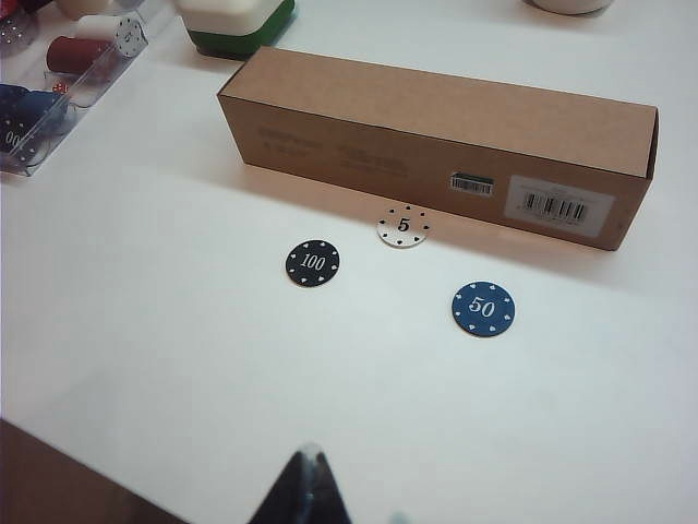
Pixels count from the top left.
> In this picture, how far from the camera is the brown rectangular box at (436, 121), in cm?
~32.0 cm
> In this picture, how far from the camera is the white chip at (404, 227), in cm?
~35.8 cm
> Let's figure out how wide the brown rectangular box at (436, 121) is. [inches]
~3.6 in
